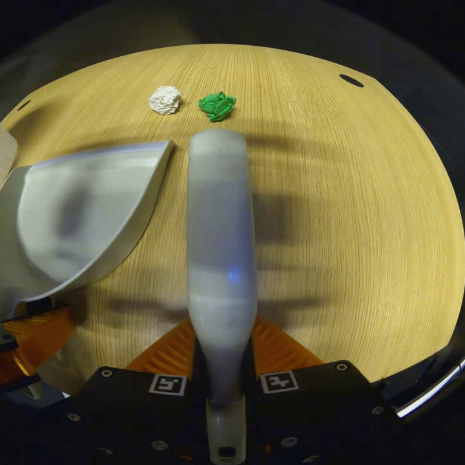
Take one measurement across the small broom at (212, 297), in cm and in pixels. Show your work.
Real span ≈ 3.6 cm
Endpoints: (188, 298), (256, 296)
Apparent span = √((256 - 188)² + (298 - 296)²) = 68 px
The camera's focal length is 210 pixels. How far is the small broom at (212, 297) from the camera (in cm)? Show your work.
Distance from the camera = focal length × real span / apparent span = 210 × 3.6 / 68 = 11.1 cm
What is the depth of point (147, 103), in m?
0.209
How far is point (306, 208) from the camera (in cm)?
16.3
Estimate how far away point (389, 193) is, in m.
0.164
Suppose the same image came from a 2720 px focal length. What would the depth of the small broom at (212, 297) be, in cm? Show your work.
Distance from the camera = focal length × real span / apparent span = 2720 × 3.6 / 68 = 144.0 cm
